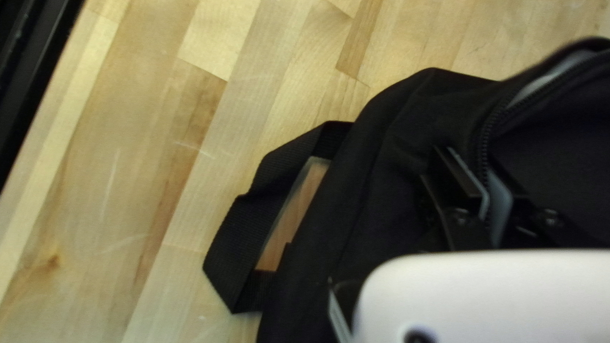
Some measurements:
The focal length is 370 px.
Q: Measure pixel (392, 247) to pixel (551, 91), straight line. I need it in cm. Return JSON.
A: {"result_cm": 10.1}
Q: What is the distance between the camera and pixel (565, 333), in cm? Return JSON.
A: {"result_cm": 6.5}
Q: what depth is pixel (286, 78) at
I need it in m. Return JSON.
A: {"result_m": 0.221}
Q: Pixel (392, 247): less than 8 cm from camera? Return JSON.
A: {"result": false}
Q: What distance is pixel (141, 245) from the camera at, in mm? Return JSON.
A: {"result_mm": 198}
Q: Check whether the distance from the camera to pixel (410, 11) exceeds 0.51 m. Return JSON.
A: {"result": false}
